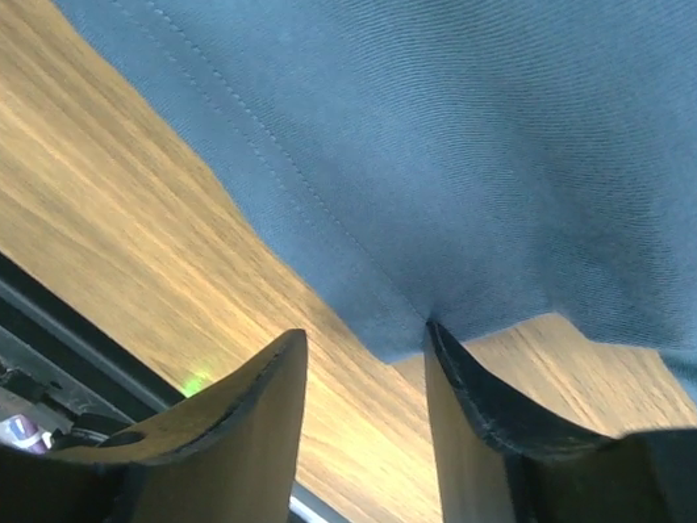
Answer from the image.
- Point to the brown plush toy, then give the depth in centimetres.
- Not in this picture
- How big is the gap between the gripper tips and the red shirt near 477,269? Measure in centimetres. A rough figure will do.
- Not found
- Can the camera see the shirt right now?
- Yep
